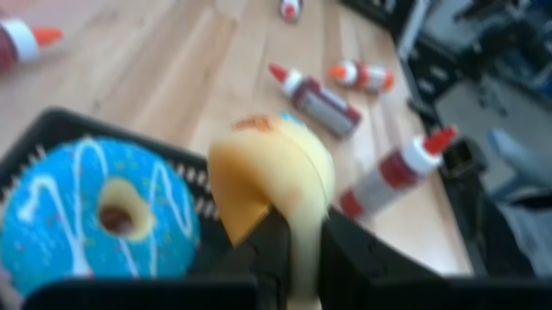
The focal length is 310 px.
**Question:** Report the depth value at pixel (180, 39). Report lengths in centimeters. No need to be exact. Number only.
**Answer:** 35

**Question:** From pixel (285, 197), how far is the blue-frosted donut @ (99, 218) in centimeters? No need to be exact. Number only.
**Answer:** 10

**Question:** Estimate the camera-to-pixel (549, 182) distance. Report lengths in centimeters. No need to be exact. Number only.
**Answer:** 83

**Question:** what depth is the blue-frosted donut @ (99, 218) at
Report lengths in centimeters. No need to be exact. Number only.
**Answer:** 14

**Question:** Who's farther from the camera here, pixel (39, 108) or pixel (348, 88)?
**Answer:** pixel (348, 88)

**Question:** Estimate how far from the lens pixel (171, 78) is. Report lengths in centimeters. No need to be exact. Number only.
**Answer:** 31

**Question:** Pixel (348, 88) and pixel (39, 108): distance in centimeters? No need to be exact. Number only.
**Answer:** 37

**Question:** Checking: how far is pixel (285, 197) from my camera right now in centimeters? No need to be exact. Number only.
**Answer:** 9

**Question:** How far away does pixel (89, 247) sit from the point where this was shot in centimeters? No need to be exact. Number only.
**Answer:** 13

